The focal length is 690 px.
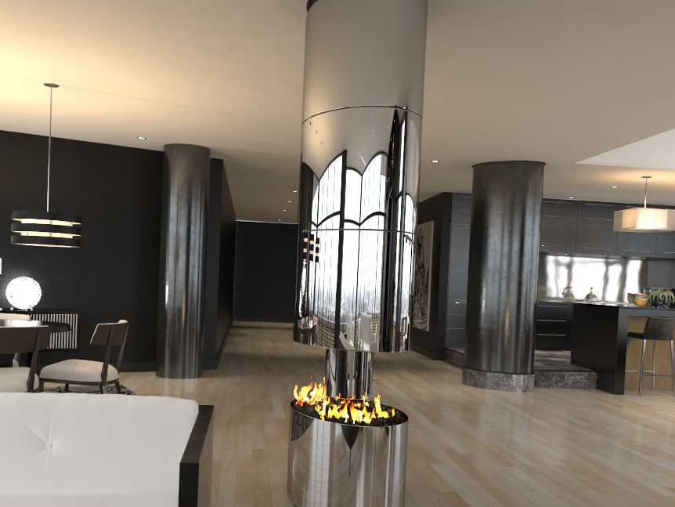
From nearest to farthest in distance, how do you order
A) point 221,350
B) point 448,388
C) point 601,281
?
point 448,388 < point 221,350 < point 601,281

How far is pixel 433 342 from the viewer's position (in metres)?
11.3

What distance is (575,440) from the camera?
562 centimetres

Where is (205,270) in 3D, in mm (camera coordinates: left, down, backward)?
(1587, 211, -8324)

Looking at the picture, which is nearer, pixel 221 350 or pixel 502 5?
pixel 502 5

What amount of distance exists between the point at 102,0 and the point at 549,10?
2456mm

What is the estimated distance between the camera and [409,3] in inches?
135

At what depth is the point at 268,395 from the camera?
716cm

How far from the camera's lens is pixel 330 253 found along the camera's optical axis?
3447mm

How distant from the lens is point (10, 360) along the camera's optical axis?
5.53 metres

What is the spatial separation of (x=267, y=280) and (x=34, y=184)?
1130 centimetres

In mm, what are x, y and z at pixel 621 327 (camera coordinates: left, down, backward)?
(-3416, 887, -8270)

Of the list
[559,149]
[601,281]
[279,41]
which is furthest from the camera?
[601,281]

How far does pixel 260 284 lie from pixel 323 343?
1569cm

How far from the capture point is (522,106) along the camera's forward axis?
583cm

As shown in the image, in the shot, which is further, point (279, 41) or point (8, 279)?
point (8, 279)

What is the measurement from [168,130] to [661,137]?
5761 millimetres

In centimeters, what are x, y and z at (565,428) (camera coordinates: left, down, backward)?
(-204, 156, -609)

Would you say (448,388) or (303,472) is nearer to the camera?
(303,472)

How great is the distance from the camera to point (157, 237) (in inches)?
339

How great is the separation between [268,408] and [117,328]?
161cm

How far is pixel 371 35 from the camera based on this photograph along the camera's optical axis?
3.40m

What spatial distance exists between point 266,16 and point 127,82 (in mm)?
1988
